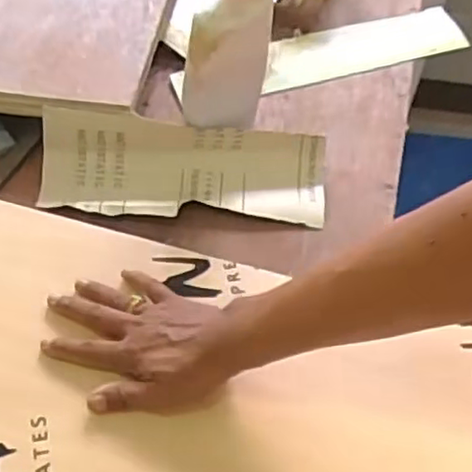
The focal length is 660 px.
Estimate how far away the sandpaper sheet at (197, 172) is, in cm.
72.3
